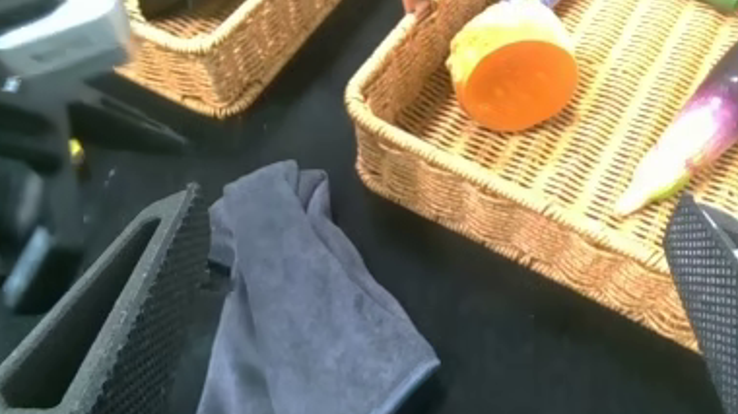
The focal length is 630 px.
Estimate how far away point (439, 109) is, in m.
0.433
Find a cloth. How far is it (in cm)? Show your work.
Location: (323, 360)
Endpoints: (217, 335), (433, 354)
Size in pixels = sqrt((433 - 217)**2 + (354 - 335)**2) = 217 px
Actual size ~ 11.7 cm
Depth = focal length * actual size / size in pixels = 630 * 11.7 / 217 = 34.0 cm
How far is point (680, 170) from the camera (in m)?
0.365
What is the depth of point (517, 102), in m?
0.388
